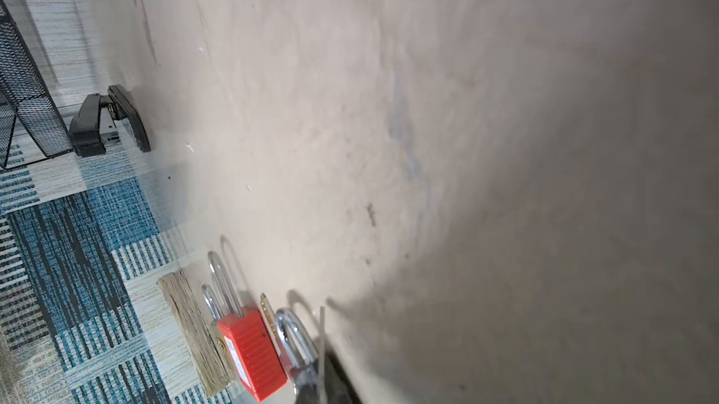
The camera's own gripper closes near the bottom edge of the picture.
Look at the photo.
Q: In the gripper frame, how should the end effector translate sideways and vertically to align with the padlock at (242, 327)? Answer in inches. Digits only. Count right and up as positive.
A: -1.8, -2.1
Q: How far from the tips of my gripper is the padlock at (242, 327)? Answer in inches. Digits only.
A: 4.2
